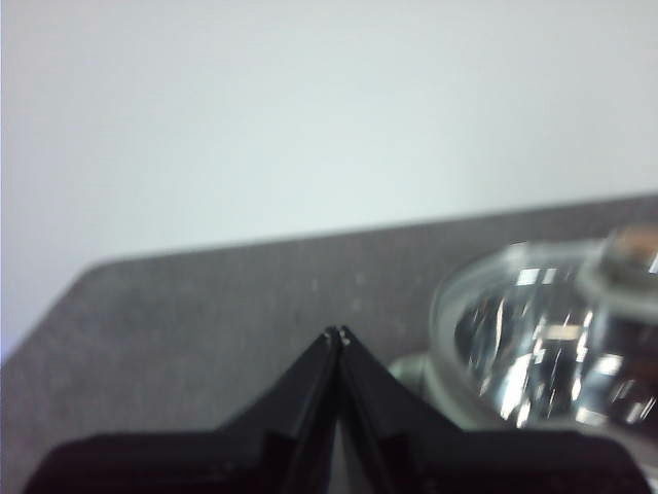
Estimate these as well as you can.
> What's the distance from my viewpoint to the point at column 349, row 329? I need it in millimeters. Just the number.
550
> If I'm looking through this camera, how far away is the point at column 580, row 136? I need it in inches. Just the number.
32.5
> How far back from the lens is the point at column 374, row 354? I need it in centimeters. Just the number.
50.2
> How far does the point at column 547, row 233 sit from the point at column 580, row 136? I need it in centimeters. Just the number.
20.2
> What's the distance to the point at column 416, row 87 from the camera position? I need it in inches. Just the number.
29.6
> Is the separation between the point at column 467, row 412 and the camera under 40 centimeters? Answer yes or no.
yes
